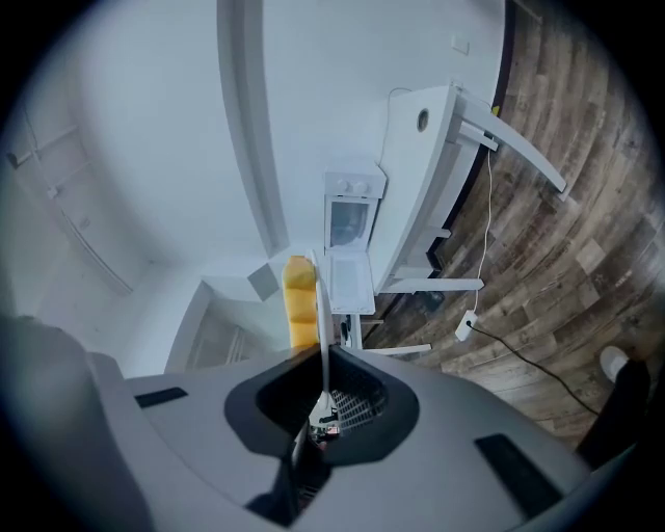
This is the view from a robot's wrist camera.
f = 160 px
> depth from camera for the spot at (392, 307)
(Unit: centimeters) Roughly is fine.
~219 cm.
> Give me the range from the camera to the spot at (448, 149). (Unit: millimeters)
~287 mm.
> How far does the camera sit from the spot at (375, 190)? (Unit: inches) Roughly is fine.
~23 in.
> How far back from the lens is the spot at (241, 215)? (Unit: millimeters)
~909 mm.
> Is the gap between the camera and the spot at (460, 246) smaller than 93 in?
Yes.
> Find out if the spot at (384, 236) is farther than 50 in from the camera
No.
